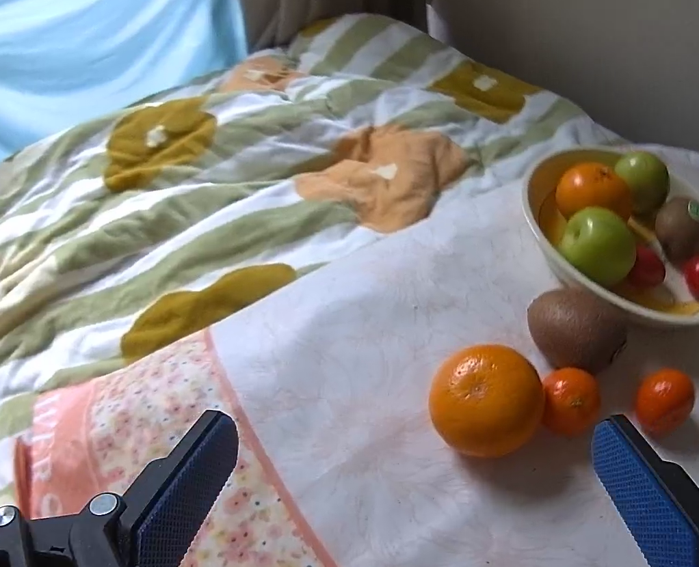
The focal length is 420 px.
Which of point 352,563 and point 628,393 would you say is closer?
point 352,563

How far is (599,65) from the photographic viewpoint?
0.793 metres

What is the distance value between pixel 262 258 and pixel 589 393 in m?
0.458

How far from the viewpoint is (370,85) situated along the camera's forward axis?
30.41 inches

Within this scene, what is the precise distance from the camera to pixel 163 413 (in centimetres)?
23.7

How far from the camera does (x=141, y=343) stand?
1.654 ft

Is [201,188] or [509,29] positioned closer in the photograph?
[201,188]

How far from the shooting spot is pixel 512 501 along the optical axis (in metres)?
0.183

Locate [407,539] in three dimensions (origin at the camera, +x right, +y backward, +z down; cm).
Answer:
(2.4, -17.9, 12.7)

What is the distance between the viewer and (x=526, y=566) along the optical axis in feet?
0.523

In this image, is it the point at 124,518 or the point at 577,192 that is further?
the point at 577,192

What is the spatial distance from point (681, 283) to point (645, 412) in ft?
0.444

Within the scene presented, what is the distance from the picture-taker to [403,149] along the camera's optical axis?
672mm

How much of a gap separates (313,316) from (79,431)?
18.7 cm

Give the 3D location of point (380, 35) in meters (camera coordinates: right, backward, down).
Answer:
(0.056, -0.918, -0.620)

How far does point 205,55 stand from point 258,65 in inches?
13.53

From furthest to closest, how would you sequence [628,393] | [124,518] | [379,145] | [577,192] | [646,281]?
[379,145] > [577,192] > [646,281] > [628,393] > [124,518]

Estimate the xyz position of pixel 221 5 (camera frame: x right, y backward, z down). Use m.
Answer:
(-0.433, -1.064, -0.858)

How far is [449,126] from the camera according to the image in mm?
704

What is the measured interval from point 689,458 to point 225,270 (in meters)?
0.547

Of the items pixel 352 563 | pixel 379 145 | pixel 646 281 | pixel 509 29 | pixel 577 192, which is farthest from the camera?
pixel 509 29

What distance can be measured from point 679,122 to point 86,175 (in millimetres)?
1278

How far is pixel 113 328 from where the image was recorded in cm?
52.7
